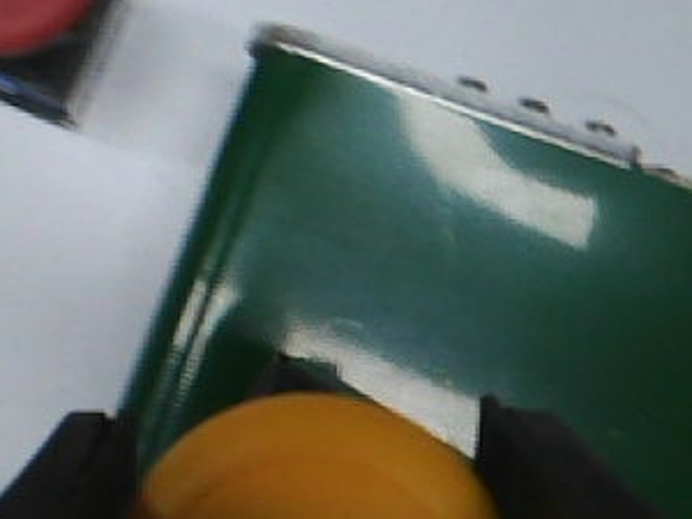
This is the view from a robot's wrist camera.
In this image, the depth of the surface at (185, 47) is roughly 29.0 cm.
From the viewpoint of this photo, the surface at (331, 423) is 11.1 cm away.
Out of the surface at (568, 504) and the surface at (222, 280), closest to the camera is the surface at (568, 504).
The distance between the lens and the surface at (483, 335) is 22.1 cm.
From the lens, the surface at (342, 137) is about 22.1 cm away.
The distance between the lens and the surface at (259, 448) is 10.7 cm.
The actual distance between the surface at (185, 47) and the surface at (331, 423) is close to 19.7 cm.
